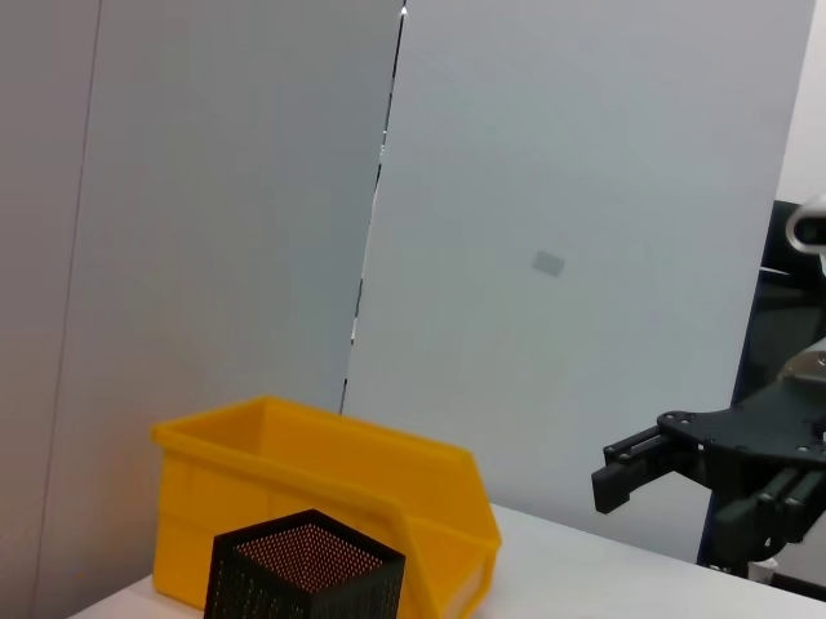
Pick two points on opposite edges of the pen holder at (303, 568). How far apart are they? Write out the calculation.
Physical size: about 9.6 cm
Edge pixels: (211, 564), (404, 564)
Size in pixels = 404 - 211 = 193 px
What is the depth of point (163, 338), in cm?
58.6
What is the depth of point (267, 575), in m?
0.372
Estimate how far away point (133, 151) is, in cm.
52.4
